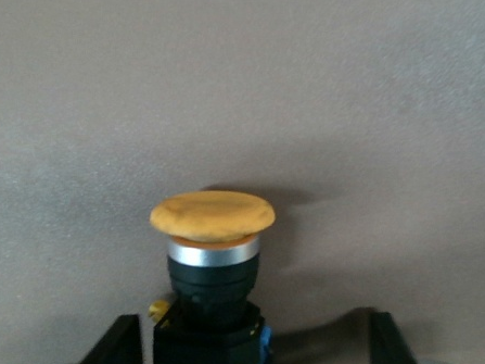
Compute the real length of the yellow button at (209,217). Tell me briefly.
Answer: Lengthwise, the yellow button at (209,217) comes in at around 39 millimetres.
